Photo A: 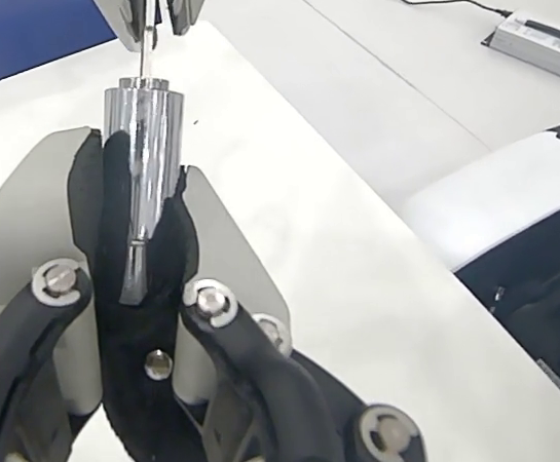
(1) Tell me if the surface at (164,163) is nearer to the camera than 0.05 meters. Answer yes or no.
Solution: no
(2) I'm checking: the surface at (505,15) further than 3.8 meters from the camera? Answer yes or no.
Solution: no
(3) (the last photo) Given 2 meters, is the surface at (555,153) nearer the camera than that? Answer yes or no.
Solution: yes
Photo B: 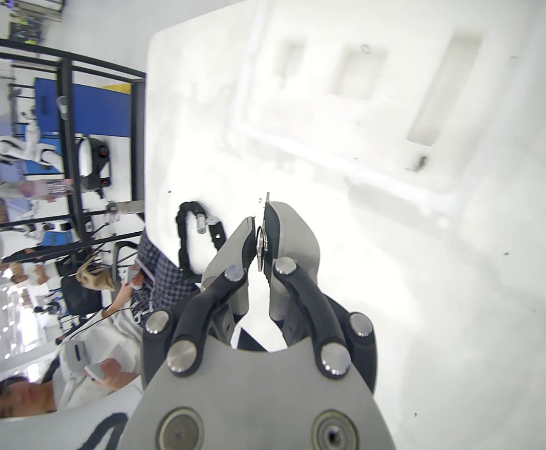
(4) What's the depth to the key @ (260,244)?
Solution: roughly 0.11 meters
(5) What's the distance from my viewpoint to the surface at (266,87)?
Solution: roughly 0.27 meters
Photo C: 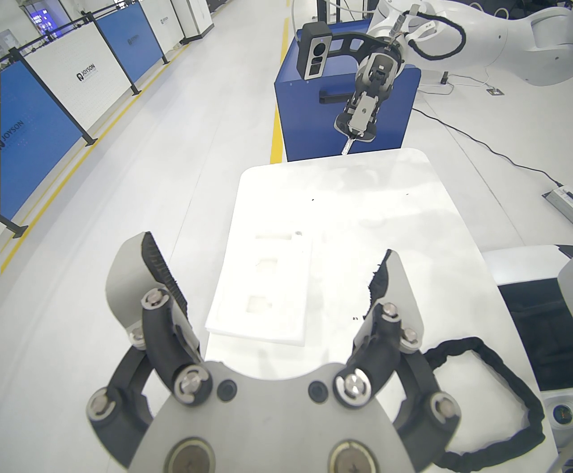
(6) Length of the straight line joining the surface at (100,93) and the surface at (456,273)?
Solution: roughly 4.41 meters
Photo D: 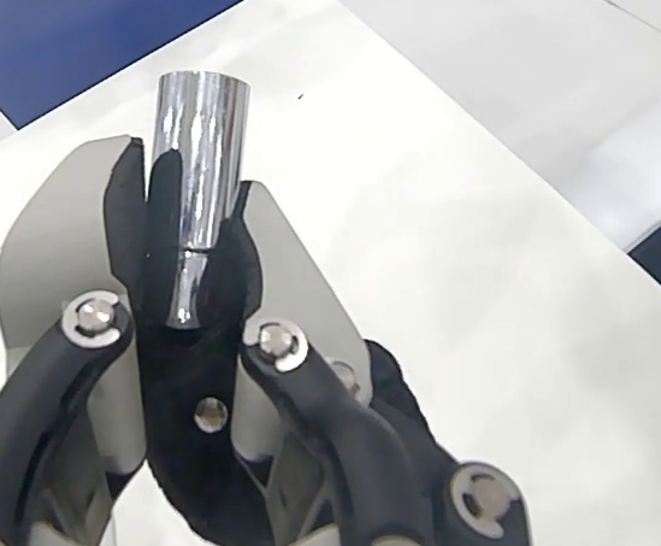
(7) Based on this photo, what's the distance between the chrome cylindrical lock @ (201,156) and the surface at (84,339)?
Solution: roughly 0.04 meters
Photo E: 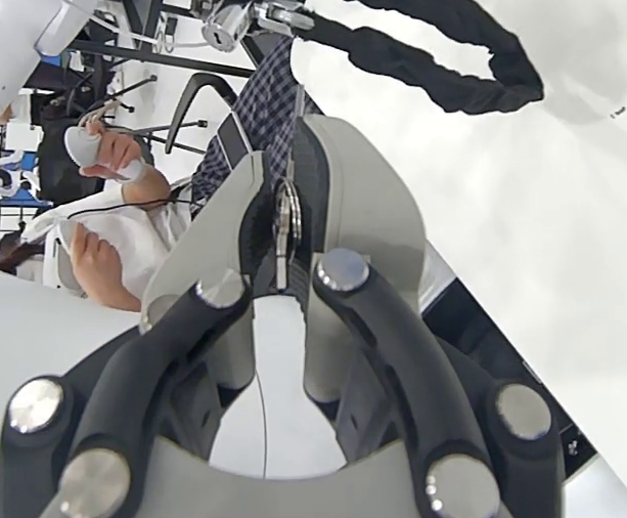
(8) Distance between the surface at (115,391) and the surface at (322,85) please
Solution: roughly 0.67 meters
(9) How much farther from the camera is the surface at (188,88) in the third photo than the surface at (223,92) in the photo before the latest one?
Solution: 2.94 meters
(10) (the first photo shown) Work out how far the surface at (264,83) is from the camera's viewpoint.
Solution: roughly 0.56 meters
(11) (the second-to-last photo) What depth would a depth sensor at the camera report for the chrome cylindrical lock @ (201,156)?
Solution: roughly 0.11 meters
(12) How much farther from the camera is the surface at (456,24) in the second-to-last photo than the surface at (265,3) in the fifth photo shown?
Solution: 1.26 meters
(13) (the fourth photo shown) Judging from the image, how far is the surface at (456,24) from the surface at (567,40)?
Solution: roughly 0.25 meters
